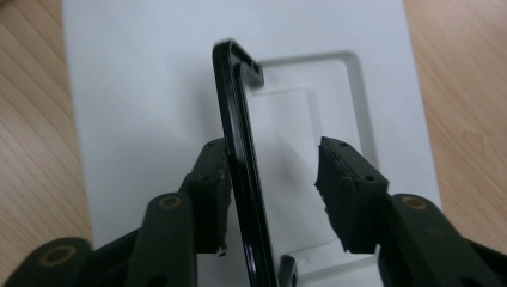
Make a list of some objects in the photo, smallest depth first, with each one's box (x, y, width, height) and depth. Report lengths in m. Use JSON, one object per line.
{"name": "black plastic handle", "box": [213, 41, 64, 246], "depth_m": 0.086}
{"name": "white plastic board", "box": [63, 0, 377, 286], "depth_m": 0.119}

